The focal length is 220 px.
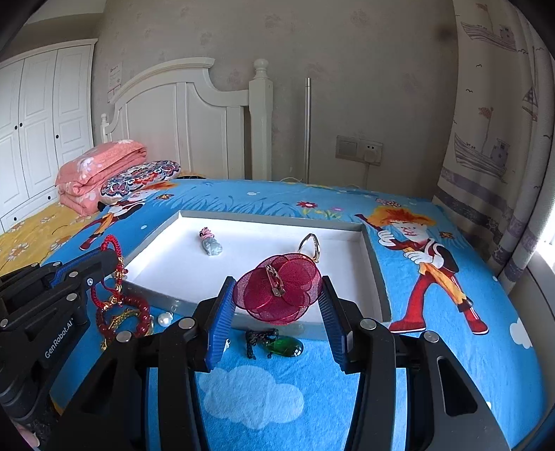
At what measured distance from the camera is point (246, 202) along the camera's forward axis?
0.438 metres

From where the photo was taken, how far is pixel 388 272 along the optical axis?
0.818 ft

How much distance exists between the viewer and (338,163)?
2.612ft

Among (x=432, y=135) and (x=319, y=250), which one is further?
(x=432, y=135)

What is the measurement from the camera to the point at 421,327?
6.74 inches

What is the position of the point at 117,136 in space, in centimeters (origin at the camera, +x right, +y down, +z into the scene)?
(-120.5, -67.3, 120.9)

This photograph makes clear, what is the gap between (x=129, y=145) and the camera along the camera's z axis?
99.3cm

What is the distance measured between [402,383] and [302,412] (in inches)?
3.44

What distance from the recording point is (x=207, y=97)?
2.700 feet

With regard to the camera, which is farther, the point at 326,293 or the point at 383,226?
the point at 383,226

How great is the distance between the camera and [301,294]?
102 mm

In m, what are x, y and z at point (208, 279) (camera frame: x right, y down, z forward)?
(-0.080, 0.062, 0.240)

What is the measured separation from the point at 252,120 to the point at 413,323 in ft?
2.736

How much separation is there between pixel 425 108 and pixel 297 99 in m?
0.492

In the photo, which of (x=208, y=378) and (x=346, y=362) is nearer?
(x=346, y=362)

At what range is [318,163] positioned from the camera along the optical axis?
826 millimetres

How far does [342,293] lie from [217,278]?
142 mm
